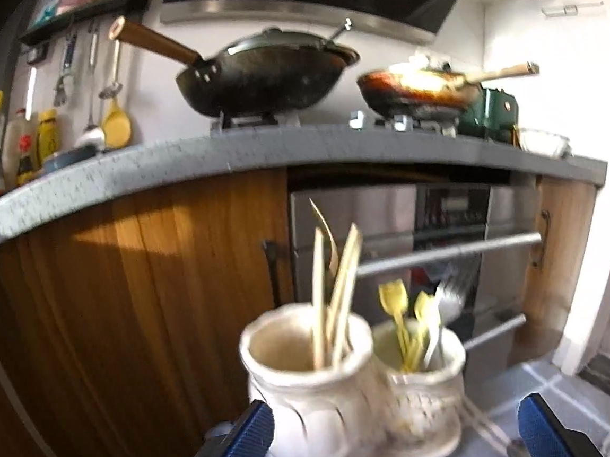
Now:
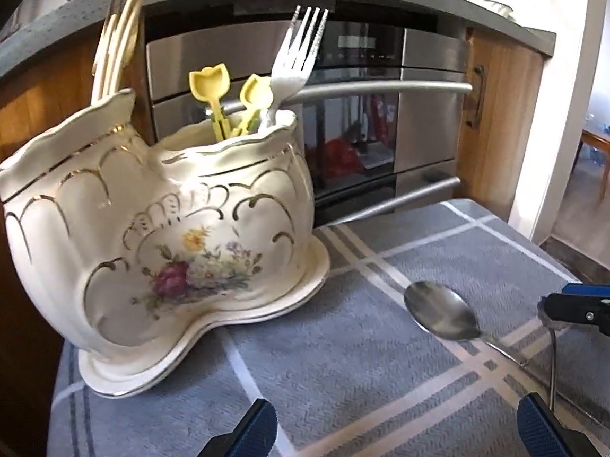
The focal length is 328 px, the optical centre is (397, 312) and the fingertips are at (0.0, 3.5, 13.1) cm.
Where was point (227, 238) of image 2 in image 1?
[424, 426]
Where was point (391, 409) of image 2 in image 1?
out of view
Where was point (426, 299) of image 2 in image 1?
[520, 454]
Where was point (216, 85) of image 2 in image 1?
[397, 300]
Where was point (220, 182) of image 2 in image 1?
[427, 395]
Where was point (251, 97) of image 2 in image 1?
[422, 312]
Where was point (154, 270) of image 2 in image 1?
[378, 441]
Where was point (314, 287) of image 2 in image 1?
[454, 444]
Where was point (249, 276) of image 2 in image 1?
[426, 443]
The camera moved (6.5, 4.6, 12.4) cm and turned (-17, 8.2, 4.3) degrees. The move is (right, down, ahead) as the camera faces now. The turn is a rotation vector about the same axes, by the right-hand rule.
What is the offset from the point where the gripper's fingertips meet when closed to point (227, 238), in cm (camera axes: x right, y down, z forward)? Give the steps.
Same point in image 1: (424, 426)
Lens distortion: too large to triangulate
Depth: about 13.1 cm
Right of the camera: about -7.7 cm
Down from the camera: about -3.3 cm
Offset = (right, down, depth) - fingertips = (-7.7, -3.3, 13.1) - (0.0, 3.5, 13.1) = (-7.7, -6.8, 0.0) cm
Is that point where the fingertips would close? no
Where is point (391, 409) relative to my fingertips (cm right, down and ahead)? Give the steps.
Same point in image 1: out of view, so can't triangulate
Depth: about 16.2 cm
Right of the camera: about -0.3 cm
Down from the camera: about 5.0 cm
Offset = (right, down, depth) - fingertips = (-0.3, 5.0, 16.2) - (0.0, 3.5, 13.1) = (-0.3, 1.5, 3.1) cm
Is that point where the fingertips would close? no
